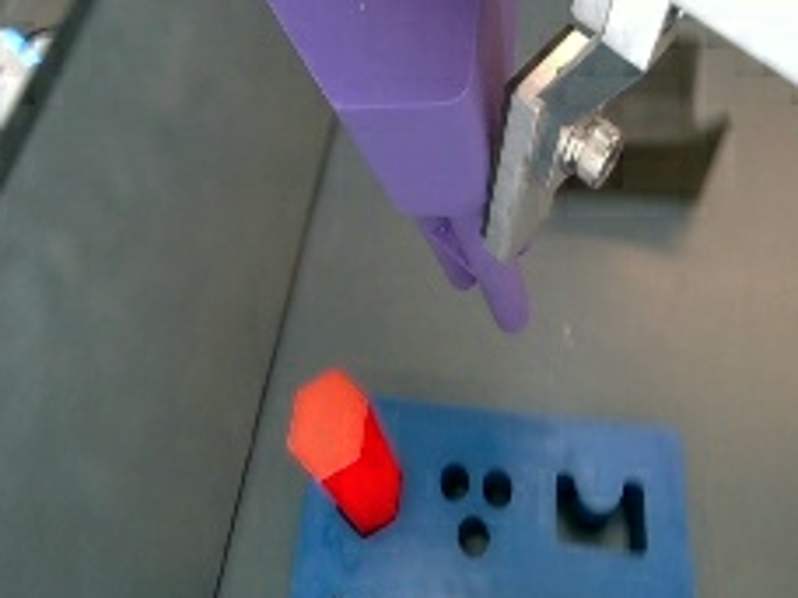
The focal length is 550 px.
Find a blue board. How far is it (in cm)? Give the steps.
Location: (554, 585)
Edge pixels: (299, 545), (687, 545)
Span in pixels = 687 - 299 = 388 px
True span ≈ 22.9 cm
Distance from the camera = focal length * true span / span in pixels = 550 * 22.9 / 388 = 32.5 cm
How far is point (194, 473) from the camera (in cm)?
39.1
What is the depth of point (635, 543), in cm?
33.5
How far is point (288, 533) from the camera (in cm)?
39.7
